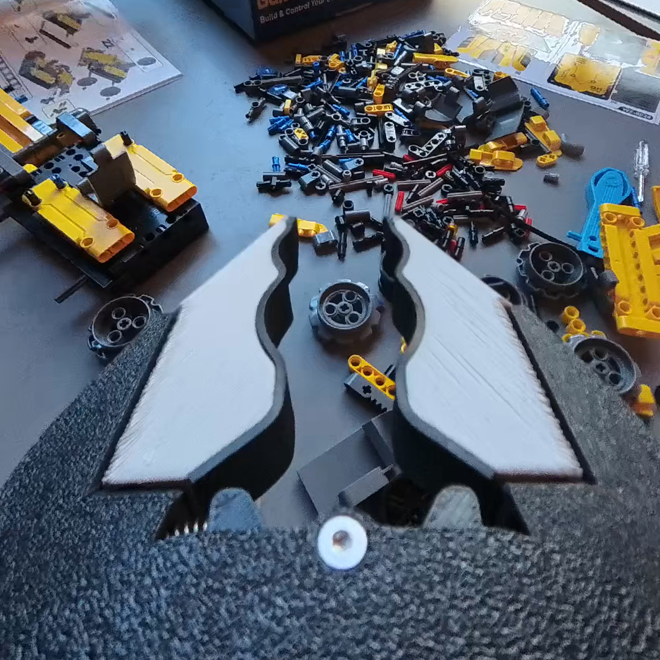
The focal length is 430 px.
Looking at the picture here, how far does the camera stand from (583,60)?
13.59 inches

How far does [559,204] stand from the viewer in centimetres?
27.8

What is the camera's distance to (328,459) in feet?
0.70

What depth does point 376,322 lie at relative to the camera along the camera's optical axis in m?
0.24

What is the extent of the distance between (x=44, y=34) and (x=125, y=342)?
35.1 cm

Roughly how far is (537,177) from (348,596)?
0.31m

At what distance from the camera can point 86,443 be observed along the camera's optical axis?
0.07 meters

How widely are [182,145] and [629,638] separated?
34.9cm

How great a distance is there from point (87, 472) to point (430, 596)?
50 mm

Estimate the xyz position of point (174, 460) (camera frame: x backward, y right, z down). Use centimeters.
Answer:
(-6.9, -2.3, 1.8)

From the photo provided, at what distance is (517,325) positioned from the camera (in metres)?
0.09

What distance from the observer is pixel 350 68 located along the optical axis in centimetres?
33.8

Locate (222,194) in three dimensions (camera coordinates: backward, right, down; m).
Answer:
(-0.292, -0.074, -0.097)

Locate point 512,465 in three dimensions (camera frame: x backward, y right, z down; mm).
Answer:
(-67, 27, 19)

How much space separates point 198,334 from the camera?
0.09 m

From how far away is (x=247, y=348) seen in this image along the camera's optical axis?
87 mm
